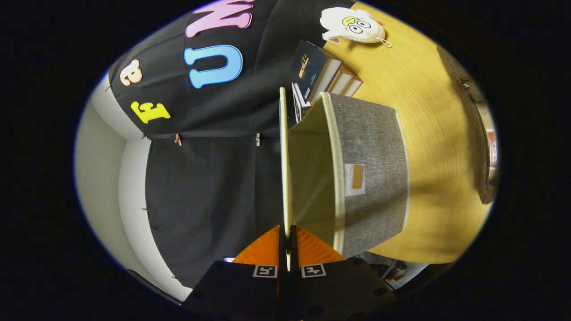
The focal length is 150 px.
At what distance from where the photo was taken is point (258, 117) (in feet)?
3.27

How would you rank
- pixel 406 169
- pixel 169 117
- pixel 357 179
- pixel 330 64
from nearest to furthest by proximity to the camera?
1. pixel 357 179
2. pixel 406 169
3. pixel 330 64
4. pixel 169 117

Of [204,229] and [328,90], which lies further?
[204,229]

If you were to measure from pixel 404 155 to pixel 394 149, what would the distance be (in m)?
0.04

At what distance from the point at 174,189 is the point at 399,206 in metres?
1.29

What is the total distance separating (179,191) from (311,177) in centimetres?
106.5

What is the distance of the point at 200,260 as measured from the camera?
0.74 metres

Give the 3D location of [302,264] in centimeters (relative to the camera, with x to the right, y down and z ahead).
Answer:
(0.8, 7.1, 7.2)

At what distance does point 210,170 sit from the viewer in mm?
988

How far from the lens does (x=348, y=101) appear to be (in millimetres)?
173

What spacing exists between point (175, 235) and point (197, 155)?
77.1 cm

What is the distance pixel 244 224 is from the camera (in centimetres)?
92.9

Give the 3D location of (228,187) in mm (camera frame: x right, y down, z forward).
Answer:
(-442, 175, 985)

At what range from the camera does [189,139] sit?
1005mm

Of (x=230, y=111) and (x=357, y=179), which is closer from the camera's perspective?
(x=357, y=179)

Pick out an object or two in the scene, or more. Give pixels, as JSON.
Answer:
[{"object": "thin cream board lid", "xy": [283, 160]}, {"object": "yellow wooden table", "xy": [428, 111]}]

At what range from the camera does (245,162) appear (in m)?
1.06

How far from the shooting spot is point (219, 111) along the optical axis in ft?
2.83
